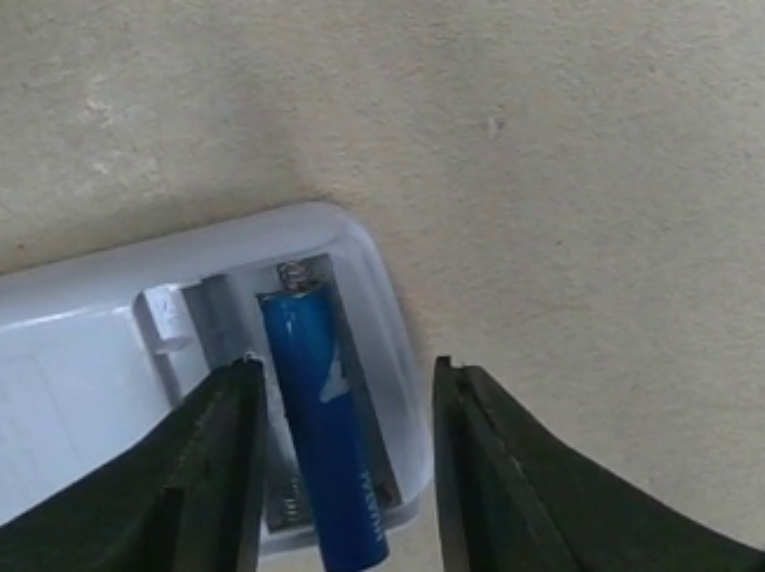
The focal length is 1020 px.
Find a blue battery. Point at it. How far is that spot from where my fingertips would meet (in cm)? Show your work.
Where the fingertips would meet: pixel (350, 359), depth ≈ 14.8 cm
Blue battery: pixel (299, 322), depth ≈ 14.3 cm
Forward = object depth - fingertip depth = 14.3 - 14.8 = -0.5 cm
Right of the fingertips ≈ -0.7 cm
Down from the fingertips ≈ -0.6 cm
Distance = sqrt(forward^2 + right^2 + down^2) = sqrt((-0.5)^2 + (-0.7)^2 + (-0.6)^2) = 1.0 cm
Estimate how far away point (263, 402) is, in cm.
14.0
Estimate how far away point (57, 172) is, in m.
0.156
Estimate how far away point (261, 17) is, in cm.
14.8
